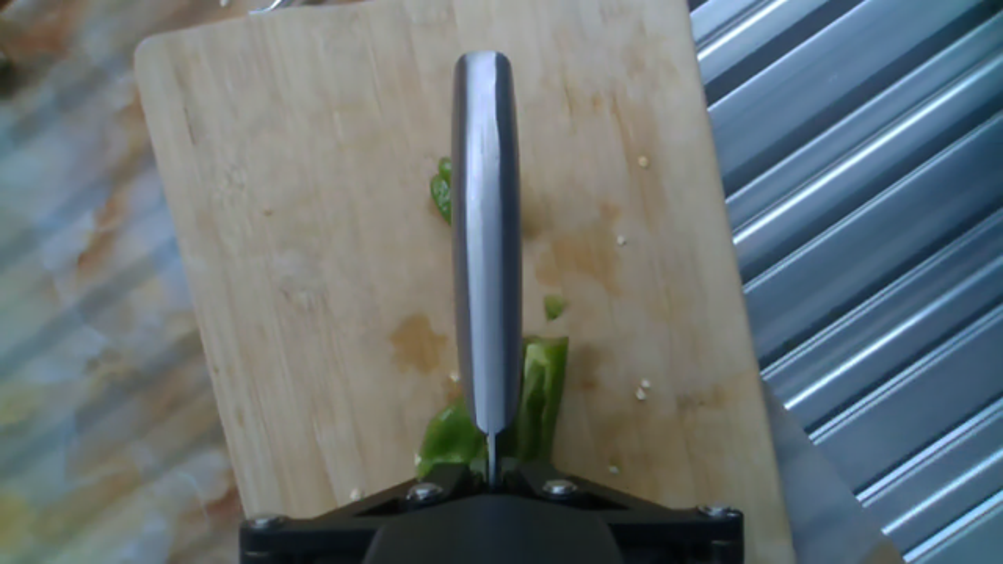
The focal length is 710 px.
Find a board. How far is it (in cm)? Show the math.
Location: (298, 101)
Opposite edges: (207, 351), (733, 247)
Apparent size = sqrt((733 - 207)**2 + (351 - 247)**2) = 536 px
True size ~ 23.4 cm
Distance = focal length * true size / apparent size = 710 * 23.4 / 536 = 31.0 cm
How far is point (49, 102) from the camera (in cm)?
31.6
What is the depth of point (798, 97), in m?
0.325
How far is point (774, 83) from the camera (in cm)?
32.4
